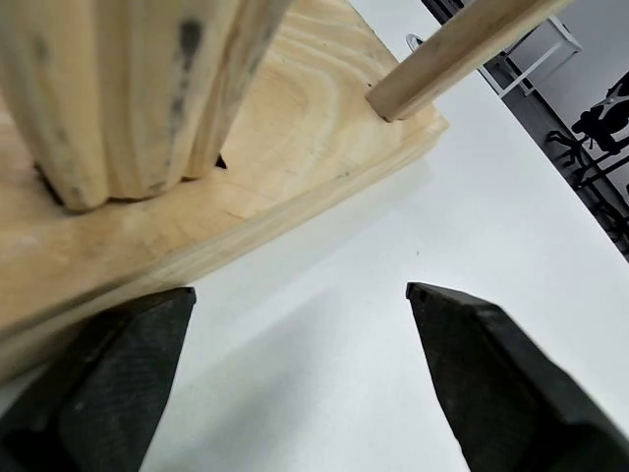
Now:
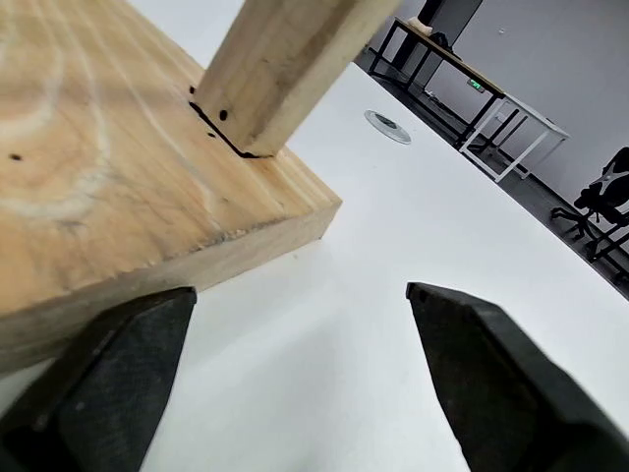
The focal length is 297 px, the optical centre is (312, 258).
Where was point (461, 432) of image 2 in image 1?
on the gripper
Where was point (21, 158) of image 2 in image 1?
moved
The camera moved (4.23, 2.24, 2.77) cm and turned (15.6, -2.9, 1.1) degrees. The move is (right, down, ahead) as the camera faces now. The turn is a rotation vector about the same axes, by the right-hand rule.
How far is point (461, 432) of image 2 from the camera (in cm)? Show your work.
In image 1: it moves with the camera, so can't triangulate
Estimated depth ≈ 6.9 cm
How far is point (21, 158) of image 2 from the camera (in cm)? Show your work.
In image 1: it moved, so can't triangulate
Estimated depth ≈ 8.3 cm
